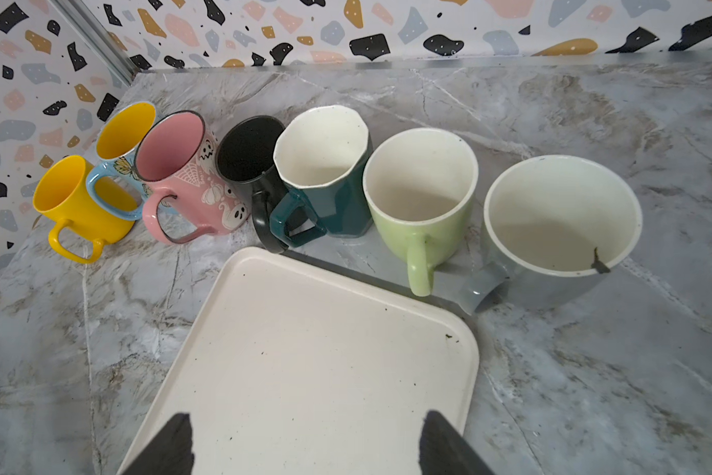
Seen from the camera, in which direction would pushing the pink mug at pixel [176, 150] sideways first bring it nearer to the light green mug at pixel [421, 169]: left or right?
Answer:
right
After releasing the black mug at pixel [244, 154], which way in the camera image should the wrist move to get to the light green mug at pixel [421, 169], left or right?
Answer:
right
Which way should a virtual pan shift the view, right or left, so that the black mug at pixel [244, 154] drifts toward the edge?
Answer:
right
